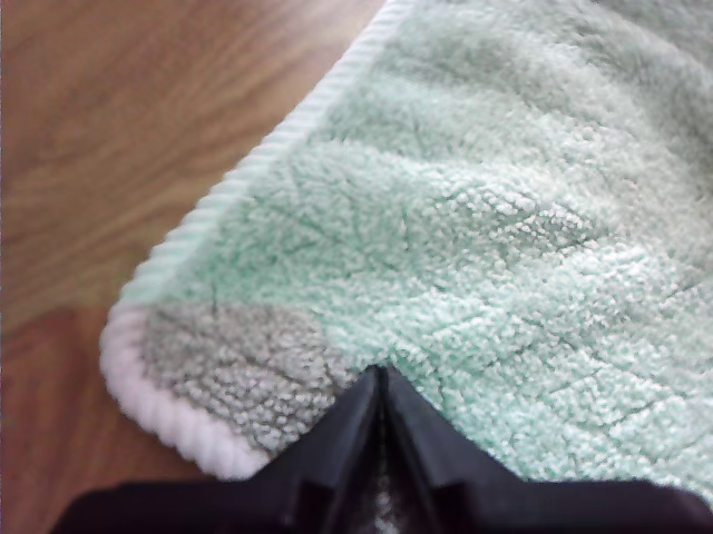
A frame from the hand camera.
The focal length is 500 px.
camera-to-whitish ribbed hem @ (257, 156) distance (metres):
0.160
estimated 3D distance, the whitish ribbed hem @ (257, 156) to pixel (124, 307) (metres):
0.061
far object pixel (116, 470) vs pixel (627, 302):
pixel (627, 302)
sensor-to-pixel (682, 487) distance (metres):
0.128
